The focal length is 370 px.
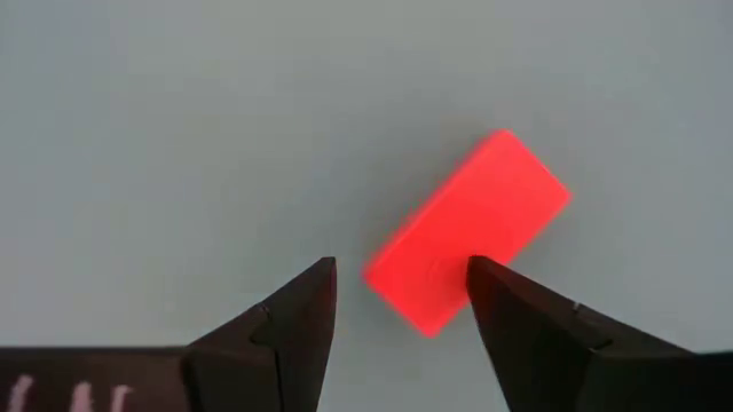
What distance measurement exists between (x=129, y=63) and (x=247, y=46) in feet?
0.13

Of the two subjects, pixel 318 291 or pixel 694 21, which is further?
pixel 694 21

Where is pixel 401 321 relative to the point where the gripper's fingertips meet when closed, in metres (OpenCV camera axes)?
(0.001, 0.021, 0.019)

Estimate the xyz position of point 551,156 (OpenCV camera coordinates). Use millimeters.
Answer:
(60, -17, 121)

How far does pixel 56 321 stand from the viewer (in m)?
0.13

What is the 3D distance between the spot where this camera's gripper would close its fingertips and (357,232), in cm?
2.3

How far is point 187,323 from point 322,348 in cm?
6.8

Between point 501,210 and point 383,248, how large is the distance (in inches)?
1.43

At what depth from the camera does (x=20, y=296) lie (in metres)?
0.13

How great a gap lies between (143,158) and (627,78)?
159 millimetres

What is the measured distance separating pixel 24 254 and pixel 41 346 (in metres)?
0.03

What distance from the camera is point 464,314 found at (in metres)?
0.13

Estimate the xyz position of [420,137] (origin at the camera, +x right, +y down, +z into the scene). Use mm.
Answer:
(17, -23, 121)

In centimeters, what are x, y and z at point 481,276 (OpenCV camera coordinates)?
(3.0, 1.8, 9.7)

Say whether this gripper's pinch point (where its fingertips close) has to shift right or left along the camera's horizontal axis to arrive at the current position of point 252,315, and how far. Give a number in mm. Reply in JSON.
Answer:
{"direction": "left", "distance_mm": 32}

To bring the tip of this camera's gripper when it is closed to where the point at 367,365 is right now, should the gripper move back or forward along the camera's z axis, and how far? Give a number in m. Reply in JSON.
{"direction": "forward", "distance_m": 0.021}

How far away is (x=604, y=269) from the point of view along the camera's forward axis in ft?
0.41

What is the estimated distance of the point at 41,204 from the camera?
12.4 centimetres

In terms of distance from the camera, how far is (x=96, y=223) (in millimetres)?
125

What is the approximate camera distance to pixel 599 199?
123 mm

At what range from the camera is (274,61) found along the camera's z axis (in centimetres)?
11.8

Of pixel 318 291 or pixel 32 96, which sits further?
pixel 32 96

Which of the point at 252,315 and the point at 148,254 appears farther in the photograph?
the point at 148,254

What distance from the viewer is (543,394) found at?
70 millimetres
